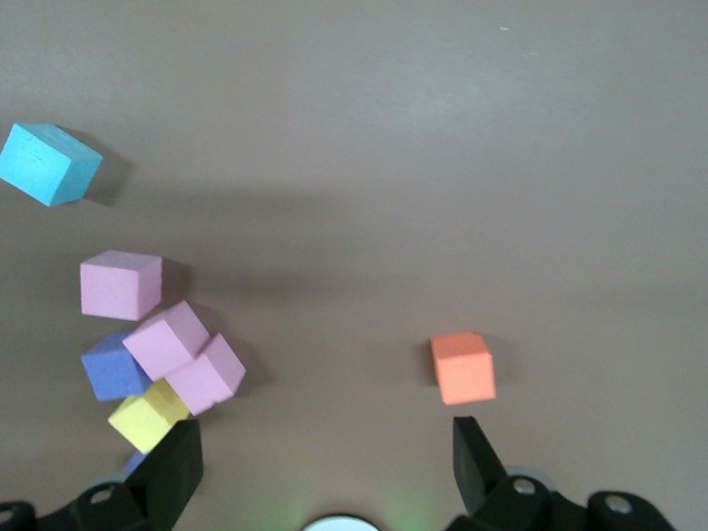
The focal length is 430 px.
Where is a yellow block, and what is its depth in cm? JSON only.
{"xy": [144, 419], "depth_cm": 52.3}
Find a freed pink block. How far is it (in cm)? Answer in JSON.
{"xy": [173, 336], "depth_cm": 48.7}
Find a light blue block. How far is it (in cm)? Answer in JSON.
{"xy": [45, 160], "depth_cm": 42.9}
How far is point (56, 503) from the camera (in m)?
0.639
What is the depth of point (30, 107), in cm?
47.5
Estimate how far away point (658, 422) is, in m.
0.579
